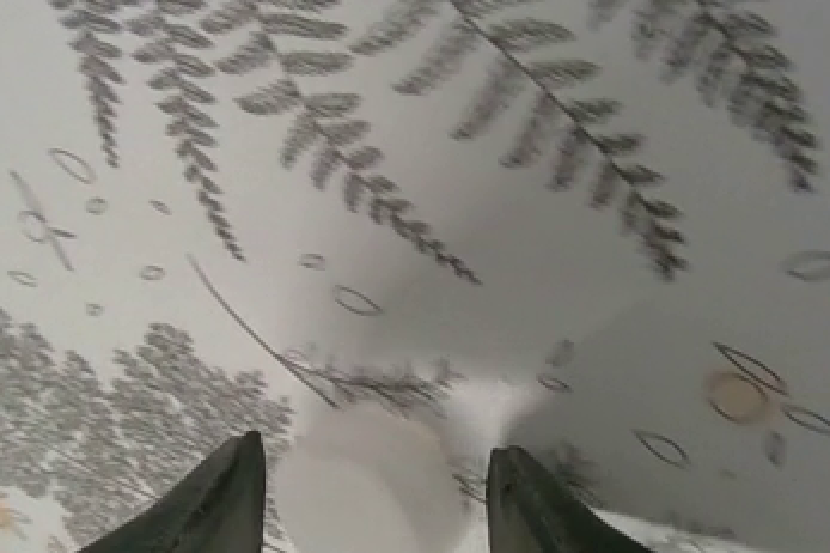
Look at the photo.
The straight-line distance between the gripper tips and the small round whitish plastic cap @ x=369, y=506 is 12 millimetres.
